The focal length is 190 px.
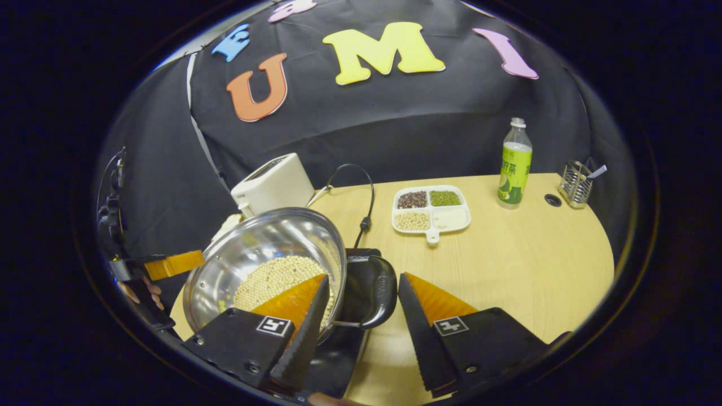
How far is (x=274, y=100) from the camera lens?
50.3cm

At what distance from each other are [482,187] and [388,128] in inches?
14.22

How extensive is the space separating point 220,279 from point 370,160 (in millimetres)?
599

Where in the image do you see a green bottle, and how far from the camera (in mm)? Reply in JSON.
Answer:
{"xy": [514, 164], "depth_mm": 246}

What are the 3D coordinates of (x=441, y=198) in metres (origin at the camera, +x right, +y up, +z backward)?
(0.178, 0.023, -0.384)

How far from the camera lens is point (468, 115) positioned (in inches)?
17.45

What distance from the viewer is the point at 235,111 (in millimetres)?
524

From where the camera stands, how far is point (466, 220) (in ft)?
1.01

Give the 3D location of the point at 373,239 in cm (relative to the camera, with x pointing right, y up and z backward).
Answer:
(2.0, -7.2, -35.1)

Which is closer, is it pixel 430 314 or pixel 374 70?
pixel 430 314

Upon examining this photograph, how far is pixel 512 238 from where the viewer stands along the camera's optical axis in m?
0.24

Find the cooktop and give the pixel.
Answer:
(336, 356)

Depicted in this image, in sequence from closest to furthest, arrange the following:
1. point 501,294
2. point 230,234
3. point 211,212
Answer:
point 501,294 < point 230,234 < point 211,212

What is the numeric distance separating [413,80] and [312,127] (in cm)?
39.4

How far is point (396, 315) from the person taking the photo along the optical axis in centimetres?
20.5

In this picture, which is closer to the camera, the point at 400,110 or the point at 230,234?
the point at 230,234

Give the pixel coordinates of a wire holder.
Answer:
(575, 184)

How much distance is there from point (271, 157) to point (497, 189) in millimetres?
801

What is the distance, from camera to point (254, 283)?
22.1 centimetres

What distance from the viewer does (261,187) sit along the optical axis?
1.169 feet
